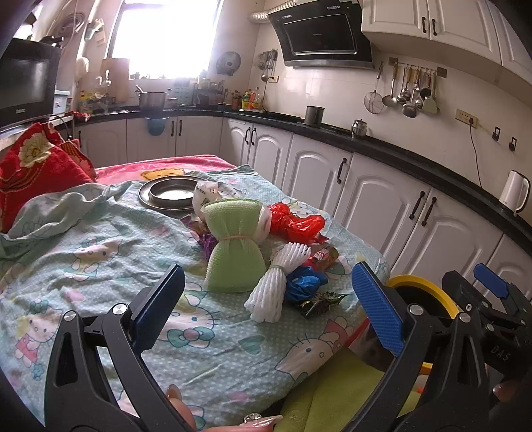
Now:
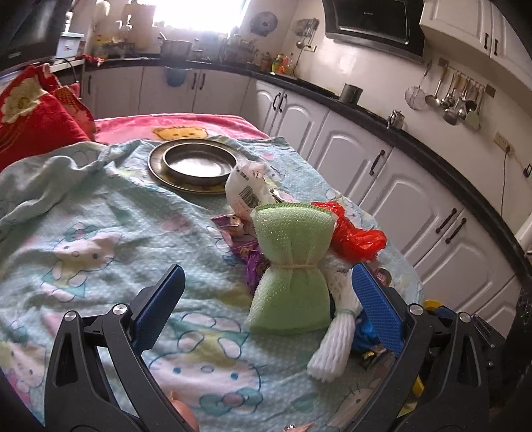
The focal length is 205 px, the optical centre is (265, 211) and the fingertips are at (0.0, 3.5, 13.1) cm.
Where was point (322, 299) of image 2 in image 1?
[257, 261]
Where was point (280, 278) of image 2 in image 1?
[222, 246]
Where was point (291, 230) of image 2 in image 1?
[226, 214]
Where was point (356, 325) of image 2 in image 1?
[289, 279]
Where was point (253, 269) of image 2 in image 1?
[207, 246]
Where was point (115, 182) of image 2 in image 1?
[116, 209]
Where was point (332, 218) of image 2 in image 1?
[257, 204]
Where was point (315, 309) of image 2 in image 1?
[253, 270]
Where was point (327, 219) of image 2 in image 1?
[251, 207]
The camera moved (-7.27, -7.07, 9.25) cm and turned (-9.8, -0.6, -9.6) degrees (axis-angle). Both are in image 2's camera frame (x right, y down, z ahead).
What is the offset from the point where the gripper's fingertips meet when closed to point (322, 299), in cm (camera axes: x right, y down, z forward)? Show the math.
Match in image 1: (257, 261)
Lens distortion: too large to triangulate
Estimated depth ≈ 18.7 cm
Right of the camera ≈ 5.7 cm
Down from the camera ≈ 8.8 cm
From the fingertips = (right, down, depth) − fingertips = (5.7, 8.8, 18.7) − (0.0, 3.5, 13.1) = (5.7, 5.3, 5.6) cm
Would the fingertips close on that exact spot? no
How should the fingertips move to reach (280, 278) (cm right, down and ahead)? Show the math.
Match in image 1: (222, 246)
Lens distortion: small
Corrected for the turn = (222, 246) rotated by (9.8, 0.6, 9.6) degrees = (222, 203)
Disparity in y = 203 − 278 = -75 px
Pixels from centre = 203 − 211 = -8 px
Depth = (focal length × move down − pixels from centre × move ahead) ÷ disparity = (205 × (-7.07) − (-8) × 9.25) ÷ (-75) = (-1449.35 − (-74)) ÷ (-75) = -1375.35 ÷ (-75) = 18.3 cm
Right of the camera ≈ 1.4 cm
Down from the camera ≈ 6.2 cm
From the fingertips = (right, down, depth) − fingertips = (1.4, 6.2, 18.3) − (0.0, 3.5, 13.1) = (1.4, 2.7, 5.2) cm
Would the fingertips close on that exact spot? no
